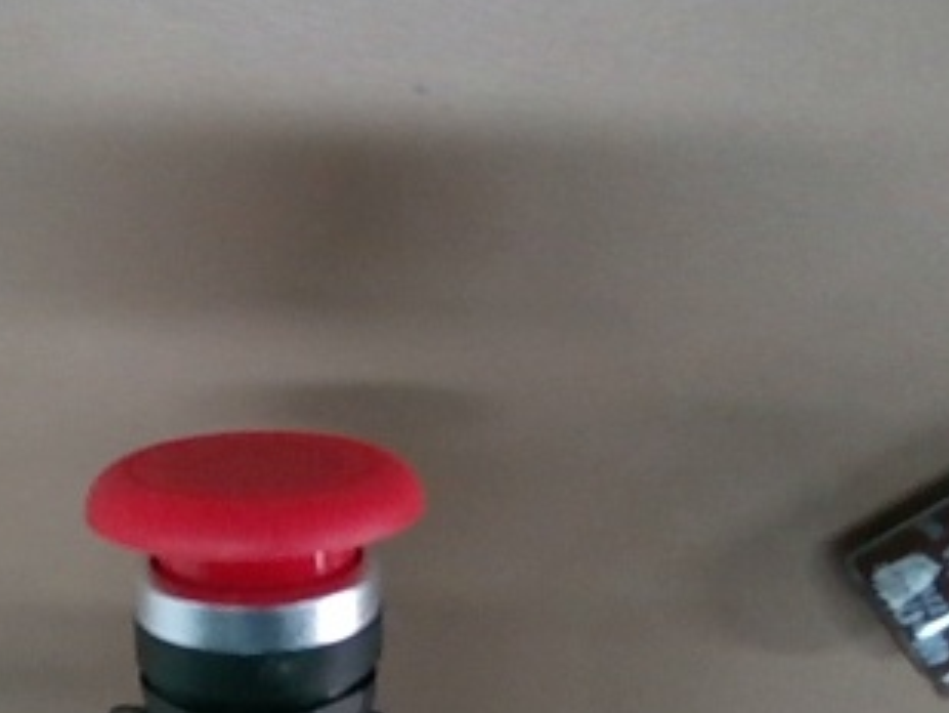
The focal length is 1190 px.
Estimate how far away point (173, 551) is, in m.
0.132
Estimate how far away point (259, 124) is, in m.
0.196
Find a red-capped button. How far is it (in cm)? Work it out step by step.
Position in the image: (244, 517)
Endpoints: (87, 516), (419, 516)
Apparent size = 419 − 87 = 332 px
Physical size ≈ 3.8 cm
Depth = focal length × physical size ÷ apparent size = 1190 × 3.8 ÷ 332 = 13.6 cm
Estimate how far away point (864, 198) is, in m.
0.198
